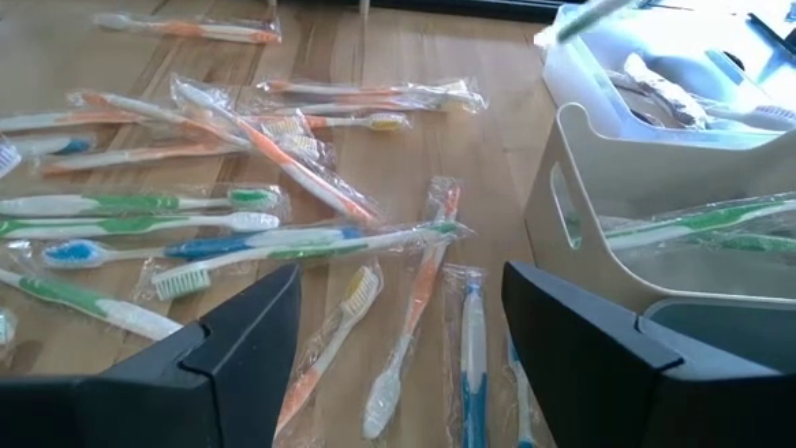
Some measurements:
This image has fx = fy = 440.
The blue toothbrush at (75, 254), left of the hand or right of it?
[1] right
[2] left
2
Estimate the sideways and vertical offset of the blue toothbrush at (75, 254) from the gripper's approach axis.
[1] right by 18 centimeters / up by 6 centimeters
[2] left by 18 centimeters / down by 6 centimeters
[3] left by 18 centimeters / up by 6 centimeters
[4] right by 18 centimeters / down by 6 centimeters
2
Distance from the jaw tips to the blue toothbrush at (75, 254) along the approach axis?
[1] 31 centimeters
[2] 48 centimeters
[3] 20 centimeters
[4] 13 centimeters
4
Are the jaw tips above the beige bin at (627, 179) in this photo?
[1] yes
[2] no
2
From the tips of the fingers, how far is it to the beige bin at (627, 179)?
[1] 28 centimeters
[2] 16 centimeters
1
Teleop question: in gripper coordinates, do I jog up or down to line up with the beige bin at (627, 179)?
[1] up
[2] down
2
